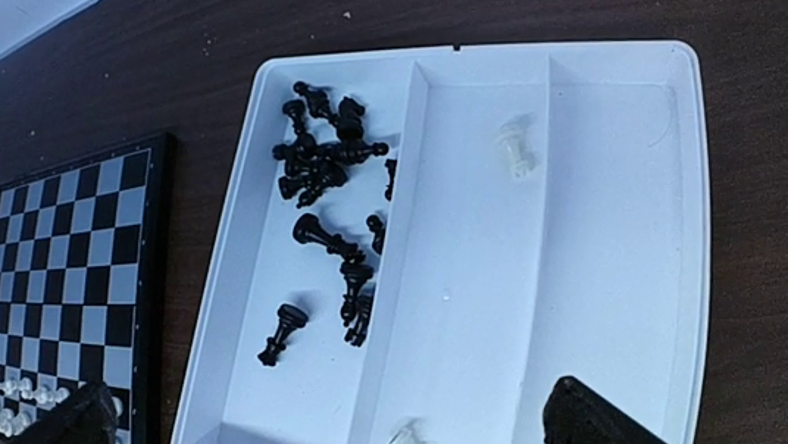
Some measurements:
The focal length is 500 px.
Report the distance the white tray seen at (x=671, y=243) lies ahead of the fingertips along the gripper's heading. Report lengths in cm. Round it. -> About 12 cm.
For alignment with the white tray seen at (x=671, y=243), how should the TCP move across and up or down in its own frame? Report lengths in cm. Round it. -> Right 18 cm, then down 4 cm.
